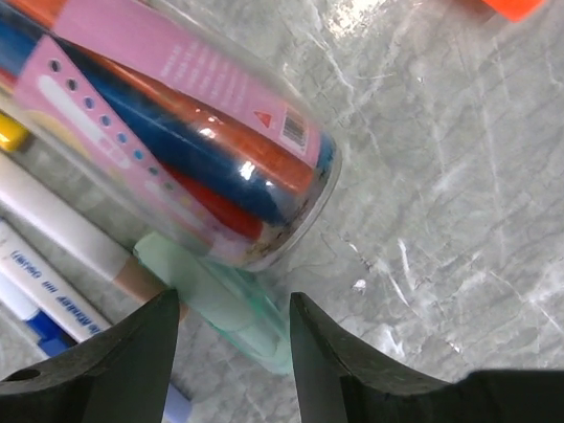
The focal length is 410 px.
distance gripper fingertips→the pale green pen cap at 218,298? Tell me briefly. Approximately 0.2 in.
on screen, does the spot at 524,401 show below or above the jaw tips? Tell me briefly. In the photo, the spot at 524,401 is below the jaw tips.
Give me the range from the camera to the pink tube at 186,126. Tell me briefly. Estimated at 3.3 in.
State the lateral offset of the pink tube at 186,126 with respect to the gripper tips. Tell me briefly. About 0.3 in to the left.
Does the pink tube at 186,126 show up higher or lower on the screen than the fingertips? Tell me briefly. The pink tube at 186,126 is higher in the 2D image.
